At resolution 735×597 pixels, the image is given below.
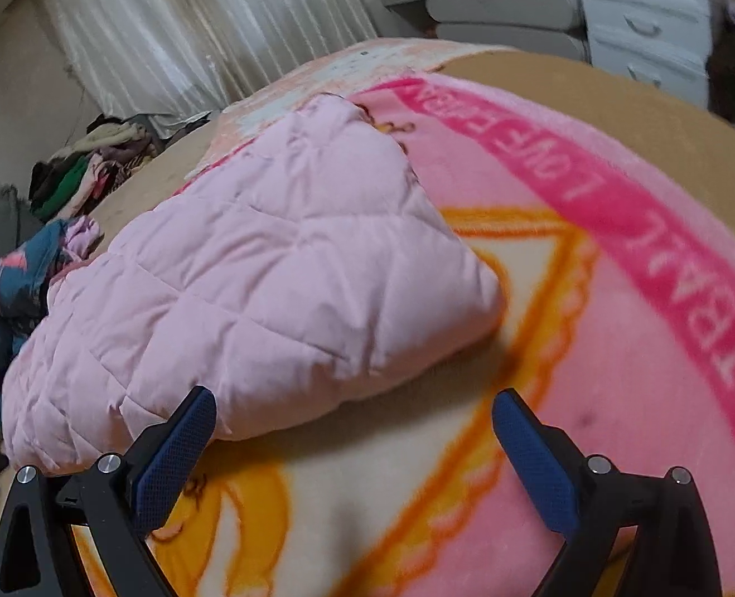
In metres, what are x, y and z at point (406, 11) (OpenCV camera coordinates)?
(0.328, -2.227, 1.950)

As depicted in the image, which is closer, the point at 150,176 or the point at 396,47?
the point at 396,47

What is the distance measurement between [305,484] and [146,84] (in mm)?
2842

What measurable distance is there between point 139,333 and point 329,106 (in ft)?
0.793

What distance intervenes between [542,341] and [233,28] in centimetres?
270.0

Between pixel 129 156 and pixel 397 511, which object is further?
pixel 129 156

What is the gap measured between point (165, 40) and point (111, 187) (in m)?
1.203

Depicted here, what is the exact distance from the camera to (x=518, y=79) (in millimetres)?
414

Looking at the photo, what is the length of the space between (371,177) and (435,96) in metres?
0.336

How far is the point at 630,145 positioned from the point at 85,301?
52.7cm

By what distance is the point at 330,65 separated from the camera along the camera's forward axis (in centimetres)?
103.3

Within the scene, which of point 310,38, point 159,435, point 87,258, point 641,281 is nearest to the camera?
point 159,435

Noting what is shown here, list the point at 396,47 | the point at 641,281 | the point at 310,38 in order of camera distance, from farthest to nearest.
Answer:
the point at 310,38 → the point at 396,47 → the point at 641,281

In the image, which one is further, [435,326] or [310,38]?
[310,38]

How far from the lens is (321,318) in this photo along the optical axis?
157 millimetres

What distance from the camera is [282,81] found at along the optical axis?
3.968ft

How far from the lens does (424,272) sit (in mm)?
155

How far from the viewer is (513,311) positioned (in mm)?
191

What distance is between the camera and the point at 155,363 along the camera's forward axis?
0.172 metres

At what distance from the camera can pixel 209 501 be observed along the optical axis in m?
0.180

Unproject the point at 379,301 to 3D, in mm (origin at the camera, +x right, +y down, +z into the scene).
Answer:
(5, 1, 154)

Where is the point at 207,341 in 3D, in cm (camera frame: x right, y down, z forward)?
(-8.6, 2.4, 17.0)

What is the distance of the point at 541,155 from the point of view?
10.69 inches
